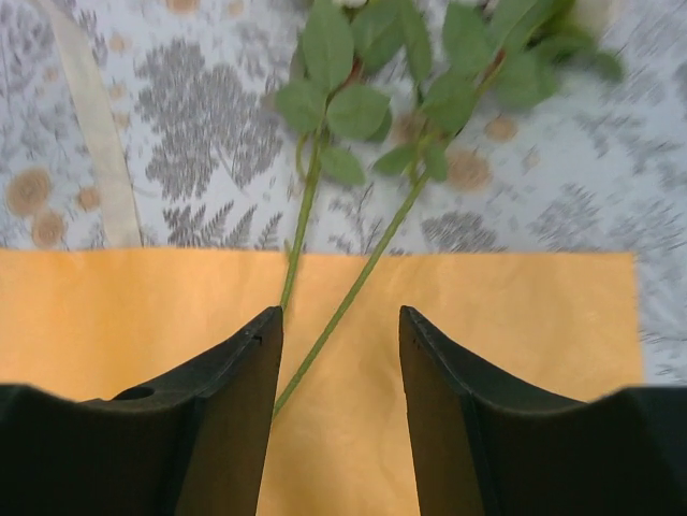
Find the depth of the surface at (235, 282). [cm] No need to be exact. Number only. 28
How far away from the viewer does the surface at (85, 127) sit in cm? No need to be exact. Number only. 33
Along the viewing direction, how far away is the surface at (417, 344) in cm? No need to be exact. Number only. 11
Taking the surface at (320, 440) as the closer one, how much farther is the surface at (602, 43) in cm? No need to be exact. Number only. 4
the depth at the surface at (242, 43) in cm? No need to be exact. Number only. 33
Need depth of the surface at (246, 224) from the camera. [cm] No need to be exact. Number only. 29
